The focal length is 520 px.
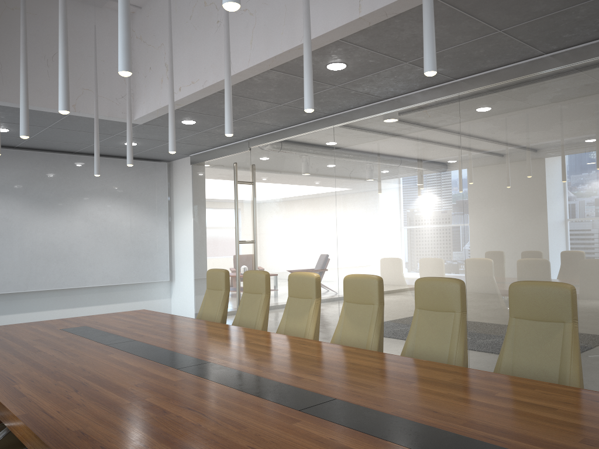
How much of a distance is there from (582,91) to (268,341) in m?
3.74

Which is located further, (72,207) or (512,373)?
(72,207)

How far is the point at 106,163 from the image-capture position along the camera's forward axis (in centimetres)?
1005

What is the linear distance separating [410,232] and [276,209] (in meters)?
2.65

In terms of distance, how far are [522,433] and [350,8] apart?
3.38 metres

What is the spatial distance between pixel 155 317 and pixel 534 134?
4.52 m

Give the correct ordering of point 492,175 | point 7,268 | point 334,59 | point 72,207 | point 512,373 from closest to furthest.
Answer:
1. point 512,373
2. point 334,59
3. point 492,175
4. point 7,268
5. point 72,207

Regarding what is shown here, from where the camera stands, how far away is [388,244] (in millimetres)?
6651

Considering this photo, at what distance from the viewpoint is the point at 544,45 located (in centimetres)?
489

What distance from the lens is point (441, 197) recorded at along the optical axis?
19.9 ft

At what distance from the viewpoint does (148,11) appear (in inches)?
274

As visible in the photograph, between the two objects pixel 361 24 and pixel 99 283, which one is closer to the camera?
pixel 361 24

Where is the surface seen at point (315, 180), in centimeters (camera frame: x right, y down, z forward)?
(24, -64, 767)

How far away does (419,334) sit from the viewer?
4108 mm

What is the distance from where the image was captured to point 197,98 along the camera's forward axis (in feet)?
20.7

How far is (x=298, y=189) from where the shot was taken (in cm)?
796

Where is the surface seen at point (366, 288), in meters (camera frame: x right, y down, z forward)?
(0.59, 0.57, 4.59)

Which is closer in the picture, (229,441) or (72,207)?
(229,441)

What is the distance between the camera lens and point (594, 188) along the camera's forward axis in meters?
4.84

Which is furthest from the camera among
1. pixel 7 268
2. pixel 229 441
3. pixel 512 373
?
pixel 7 268

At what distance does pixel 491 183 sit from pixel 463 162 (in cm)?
42

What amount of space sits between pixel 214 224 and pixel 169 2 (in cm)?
507

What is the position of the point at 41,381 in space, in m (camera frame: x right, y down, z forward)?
(-1.60, 0.97, 3.21)
